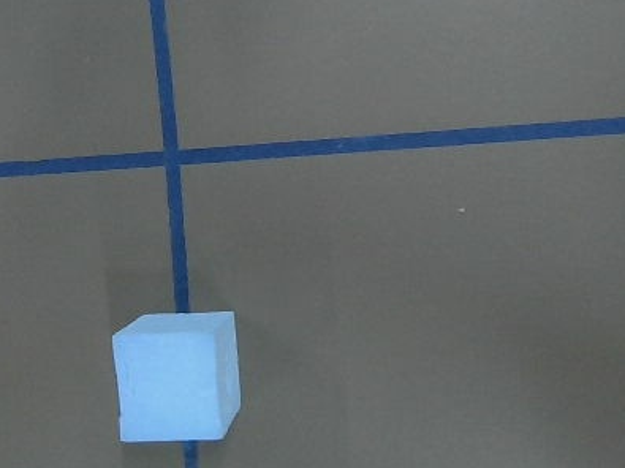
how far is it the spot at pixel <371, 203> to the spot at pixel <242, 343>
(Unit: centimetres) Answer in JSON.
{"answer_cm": 12.2}

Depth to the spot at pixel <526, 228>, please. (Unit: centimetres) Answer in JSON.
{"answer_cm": 45.0}

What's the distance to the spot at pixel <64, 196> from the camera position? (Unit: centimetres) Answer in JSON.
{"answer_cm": 47.5}

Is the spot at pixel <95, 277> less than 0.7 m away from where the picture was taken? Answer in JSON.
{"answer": true}

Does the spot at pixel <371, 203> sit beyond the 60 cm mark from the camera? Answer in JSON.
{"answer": false}

